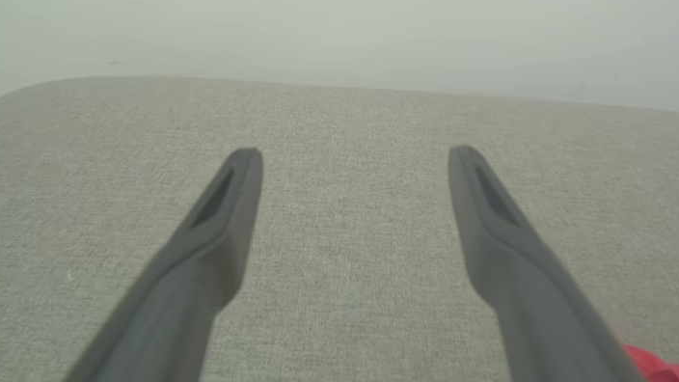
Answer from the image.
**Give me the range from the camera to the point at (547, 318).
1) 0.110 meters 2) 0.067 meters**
2

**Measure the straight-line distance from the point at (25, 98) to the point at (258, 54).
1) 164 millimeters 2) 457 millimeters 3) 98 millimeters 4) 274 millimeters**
4

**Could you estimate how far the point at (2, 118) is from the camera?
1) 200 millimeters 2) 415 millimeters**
2

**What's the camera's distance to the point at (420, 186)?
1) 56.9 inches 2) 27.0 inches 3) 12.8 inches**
3

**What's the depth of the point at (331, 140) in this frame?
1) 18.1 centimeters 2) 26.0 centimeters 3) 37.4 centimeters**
3

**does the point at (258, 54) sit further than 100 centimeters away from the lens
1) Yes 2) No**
2

